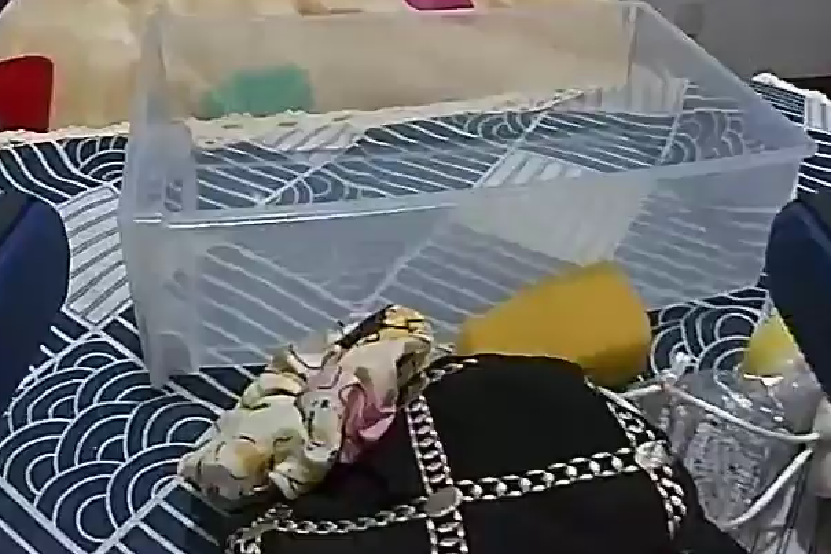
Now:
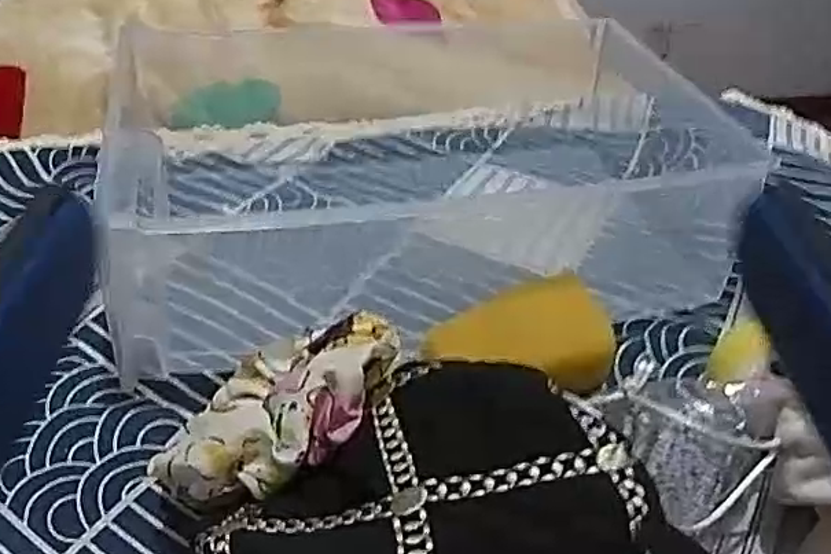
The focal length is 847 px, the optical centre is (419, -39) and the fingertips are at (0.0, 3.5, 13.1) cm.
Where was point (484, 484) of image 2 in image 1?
[519, 484]
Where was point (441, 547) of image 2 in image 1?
[476, 550]
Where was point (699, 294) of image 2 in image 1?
[736, 282]
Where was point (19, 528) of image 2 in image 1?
[47, 528]
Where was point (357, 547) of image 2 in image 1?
[390, 549]
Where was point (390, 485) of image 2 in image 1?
[424, 486]
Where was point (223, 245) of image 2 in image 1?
[254, 237]
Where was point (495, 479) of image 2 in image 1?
[531, 479]
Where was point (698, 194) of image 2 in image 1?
[733, 180]
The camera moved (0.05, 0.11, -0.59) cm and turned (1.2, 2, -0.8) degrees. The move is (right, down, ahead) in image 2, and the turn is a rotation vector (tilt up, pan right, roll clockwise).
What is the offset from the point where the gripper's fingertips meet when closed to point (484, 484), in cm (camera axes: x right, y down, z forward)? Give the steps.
In image 1: (519, 484)
Lens distortion: large, but it mostly cancels out here
Without the rotation = (519, 484) rotated by (-1.2, -2, 0.8) degrees = (483, 508)
Shift in y = 508 - 484 = 24 px
Pixels from centre = 508 - (-39) = 547 px
Depth = (focal length * move down - pixels from centre * move ahead) / shift = (847 * 0.11 - 547 * (-0.59)) / 24 = (93.17 - (-322.73)) / 24 = 415.9 / 24 = 17.3 cm
Right of the camera ≈ 1.5 cm
Down from the camera ≈ 12.4 cm
From the fingertips = (right, down, depth) - fingertips = (1.5, 12.4, 17.3) - (0.0, 3.5, 13.1) = (1.5, 8.9, 4.2) cm
Would the fingertips close on that exact spot? no
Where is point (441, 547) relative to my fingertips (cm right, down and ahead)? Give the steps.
In image 1: (476, 550)
Lens distortion: large, but it mostly cancels out here
Without the rotation = (476, 550) rotated by (-1.2, -2, 0.8) degrees = (439, 576)
Shift in y = 576 - 547 = 29 px
Pixels from centre = 576 - (-39) = 615 px
Depth = (focal length * move down - pixels from centre * move ahead) / shift = (847 * 0.11 - 615 * (-0.59)) / 29 = (93.17 - (-362.85)) / 29 = 456.02 / 29 = 15.7 cm
Right of the camera ≈ 0.5 cm
Down from the camera ≈ 13.2 cm
From the fingertips = (right, down, depth) - fingertips = (0.5, 13.2, 15.7) - (0.0, 3.5, 13.1) = (0.5, 9.7, 2.6) cm
Would the fingertips close on that exact spot? no
